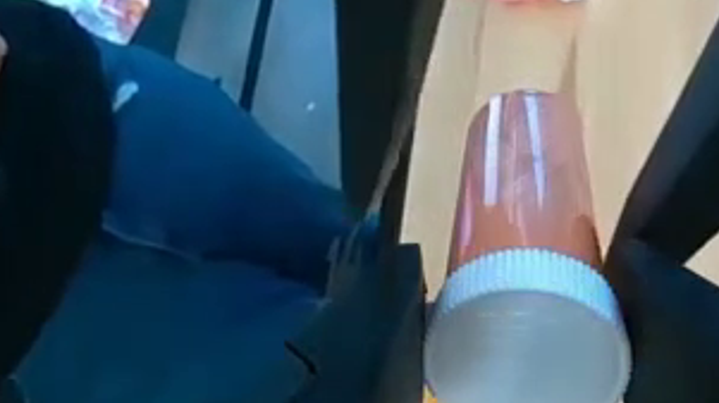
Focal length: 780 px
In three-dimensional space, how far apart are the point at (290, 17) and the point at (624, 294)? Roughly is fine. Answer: 2102 mm.
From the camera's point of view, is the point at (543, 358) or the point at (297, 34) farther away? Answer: The point at (297, 34).
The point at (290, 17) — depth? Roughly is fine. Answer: 2120 mm.
